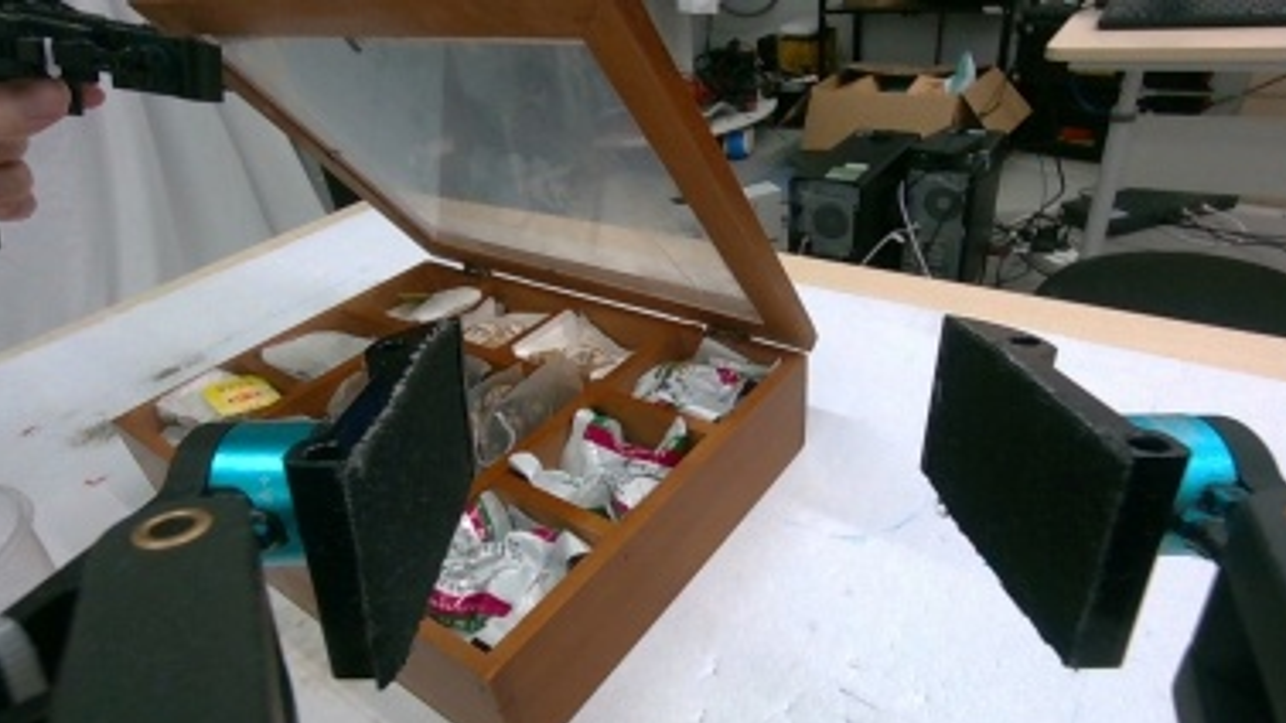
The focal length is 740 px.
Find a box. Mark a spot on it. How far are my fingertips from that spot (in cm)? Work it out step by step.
Where the fingertips would meet: pixel (699, 451), depth ≈ 11.2 cm
Box: pixel (885, 97), depth ≈ 235.9 cm
Forward = object depth - fingertip depth = 235.9 - 11.2 = 224.7 cm
Right of the fingertips ≈ 77.1 cm
Down from the fingertips ≈ -100.0 cm
Total distance = √(forward² + right² + down²) = √(224.7² + 77.1² + (-100.0)²) = 257.7 cm
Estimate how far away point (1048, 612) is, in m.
0.084
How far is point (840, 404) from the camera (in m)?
0.378
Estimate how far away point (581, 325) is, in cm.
37.6
